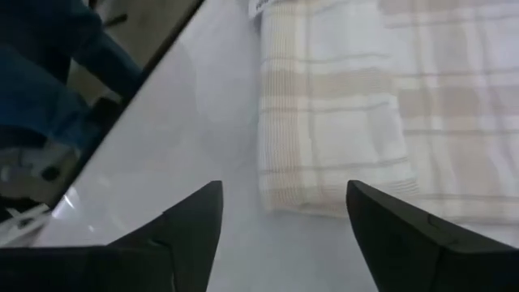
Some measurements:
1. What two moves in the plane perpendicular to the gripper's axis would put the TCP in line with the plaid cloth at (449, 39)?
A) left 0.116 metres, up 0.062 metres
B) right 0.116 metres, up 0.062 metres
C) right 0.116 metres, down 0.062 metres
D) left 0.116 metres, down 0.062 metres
B
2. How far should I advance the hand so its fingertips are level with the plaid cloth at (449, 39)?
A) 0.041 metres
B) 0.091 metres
B
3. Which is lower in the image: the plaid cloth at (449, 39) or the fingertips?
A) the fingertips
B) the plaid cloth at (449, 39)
A
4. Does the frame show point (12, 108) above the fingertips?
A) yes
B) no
A
